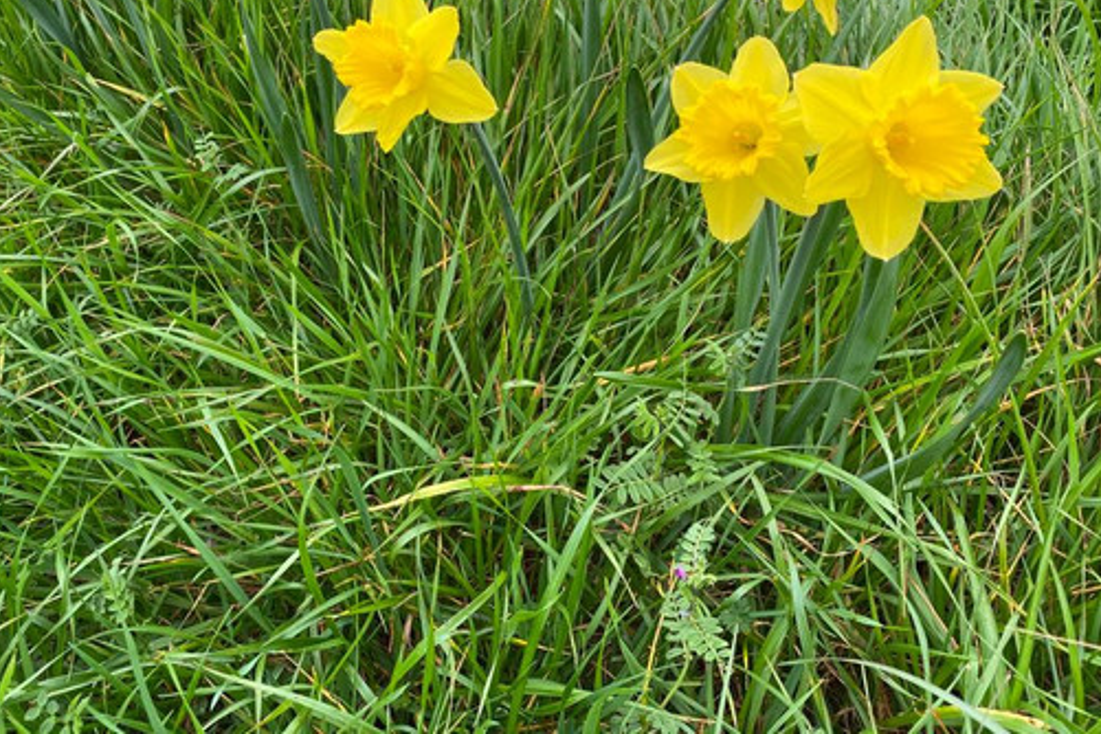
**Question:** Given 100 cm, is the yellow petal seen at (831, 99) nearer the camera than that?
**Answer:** yes

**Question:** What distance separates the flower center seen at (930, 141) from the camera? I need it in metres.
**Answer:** 0.515 m

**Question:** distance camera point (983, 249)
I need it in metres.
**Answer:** 0.743 m

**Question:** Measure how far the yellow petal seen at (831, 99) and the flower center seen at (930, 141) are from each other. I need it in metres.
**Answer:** 0.043 m

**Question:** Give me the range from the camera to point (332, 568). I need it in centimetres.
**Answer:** 62.4 cm

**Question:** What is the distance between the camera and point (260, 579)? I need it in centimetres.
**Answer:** 64.6 cm

